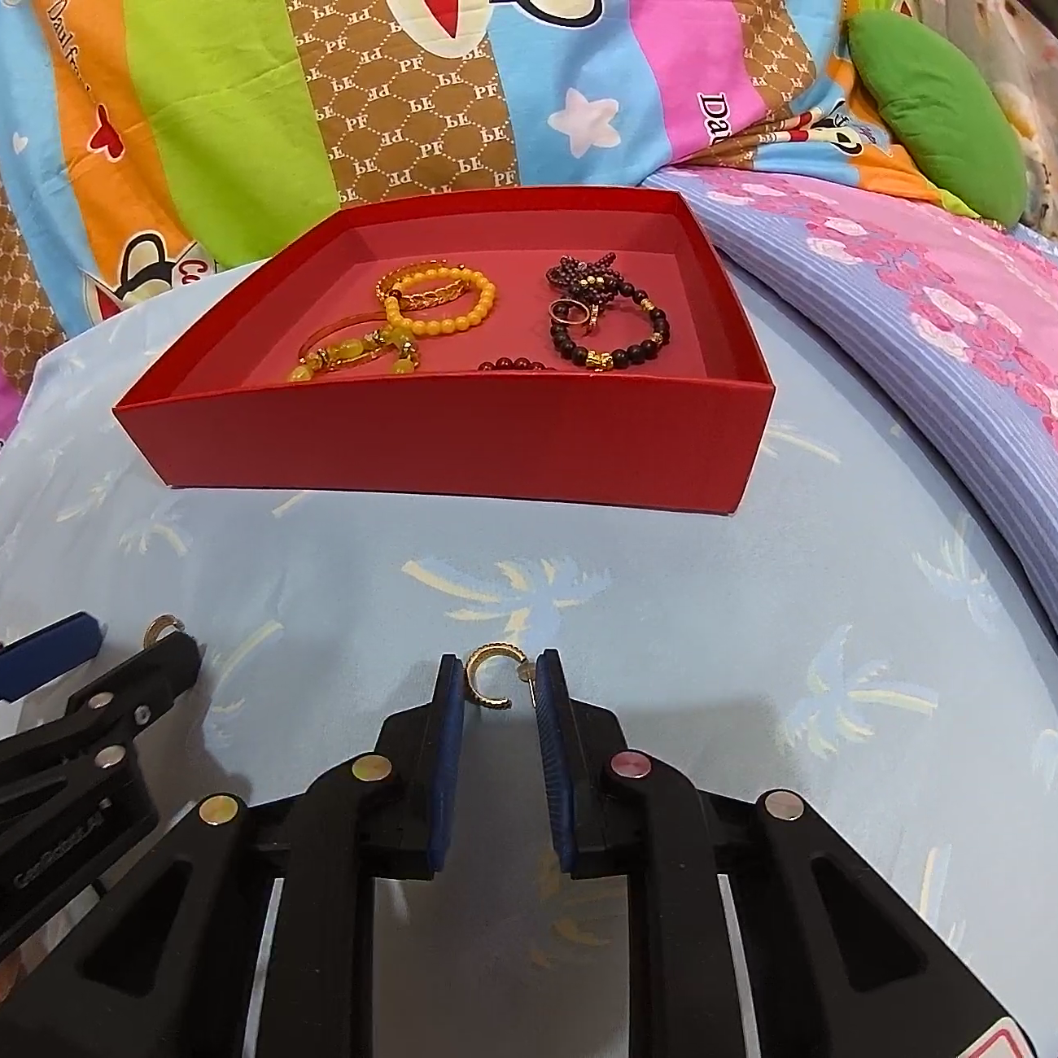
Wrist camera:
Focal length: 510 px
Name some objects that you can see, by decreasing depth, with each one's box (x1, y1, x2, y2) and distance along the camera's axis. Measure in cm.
yellow bead bracelet: [383, 267, 496, 337], 25.3 cm
yellow bead bracelet: [288, 313, 419, 383], 23.0 cm
black bead bracelet: [549, 282, 671, 371], 20.3 cm
red box: [115, 187, 774, 513], 13.6 cm

